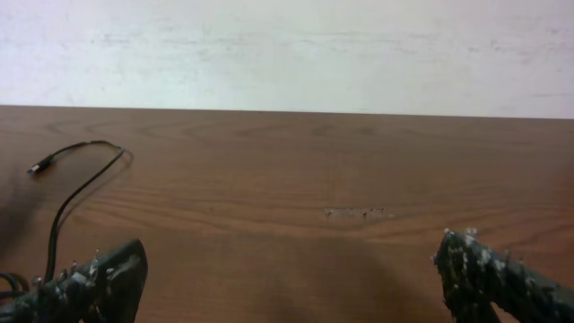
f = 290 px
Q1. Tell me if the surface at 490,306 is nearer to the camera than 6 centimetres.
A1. no

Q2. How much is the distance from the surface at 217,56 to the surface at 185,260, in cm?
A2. 40.5

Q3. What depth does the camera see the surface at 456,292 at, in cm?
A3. 8.6

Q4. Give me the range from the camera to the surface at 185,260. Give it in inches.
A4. 11.6

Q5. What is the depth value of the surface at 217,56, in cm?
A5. 56.1

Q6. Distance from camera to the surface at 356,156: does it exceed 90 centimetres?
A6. no

